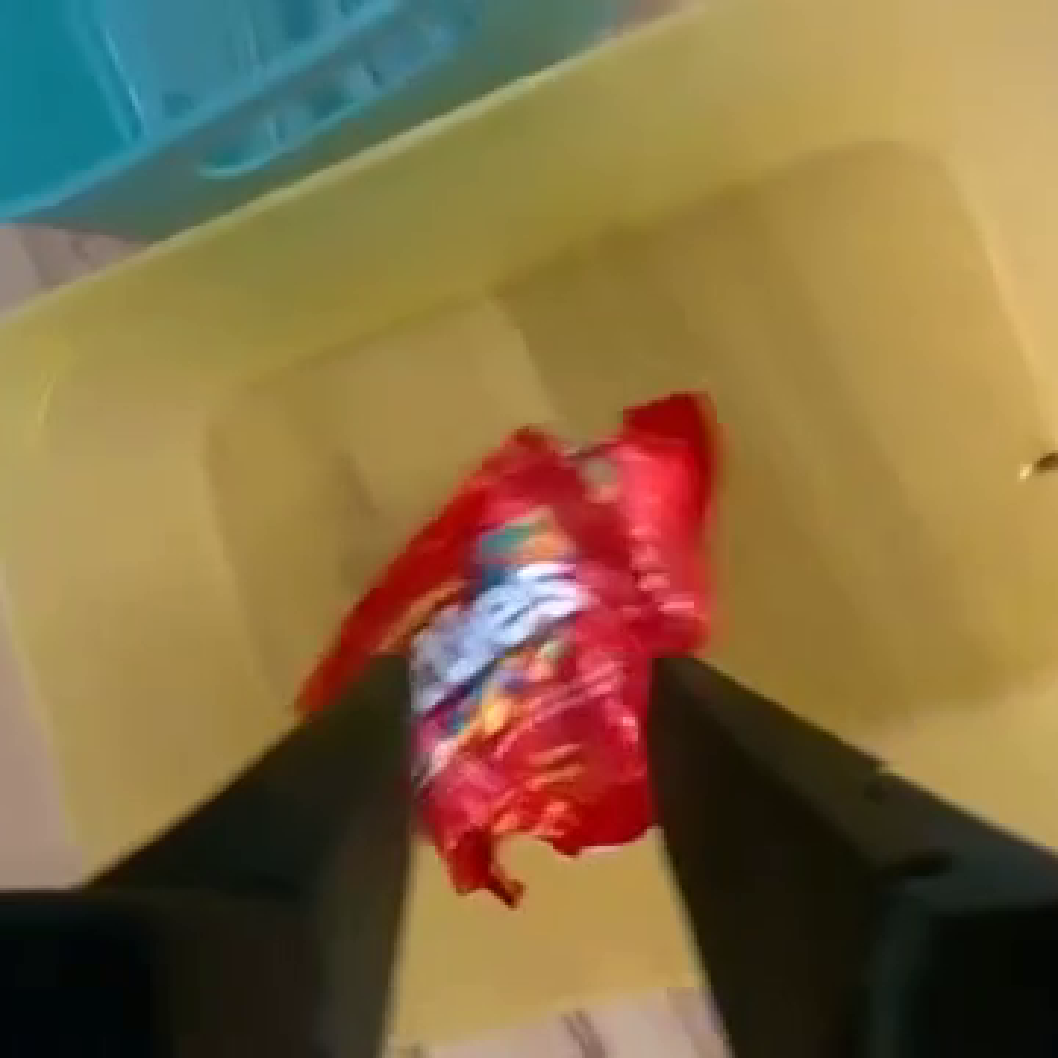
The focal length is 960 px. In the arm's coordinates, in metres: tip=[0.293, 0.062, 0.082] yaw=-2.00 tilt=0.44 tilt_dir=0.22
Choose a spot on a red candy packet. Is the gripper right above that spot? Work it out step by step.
Red candy packet: pixel (539, 630)
Going straight down, the gripper lands at: (600, 637)
Error right in the picture ≈ -0.010 m
Error up in the picture ≈ 0.001 m
Picture right, in the arm's axes = (cos(yaw), sin(yaw)) = (cos(-2.00), sin(-2.00)) = (-0.416, -0.909)
Picture up, in the arm's axes = (-sin(yaw), cos(yaw)) = (0.909, -0.416)
Move = error right · picture right + error up · picture up = -0.010 · (-0.416, -0.909) + 0.001 · (0.909, -0.416) = (0.005, 0.009) m
New position = tip + move = (0.293, 0.062) + (0.005, 0.009) = (0.298, 0.071) m
Distance to move = √(0.005² + 0.009²) = 0.010 m
Lined up (within 0.02 m)? 0.010 < 0.02, so yes
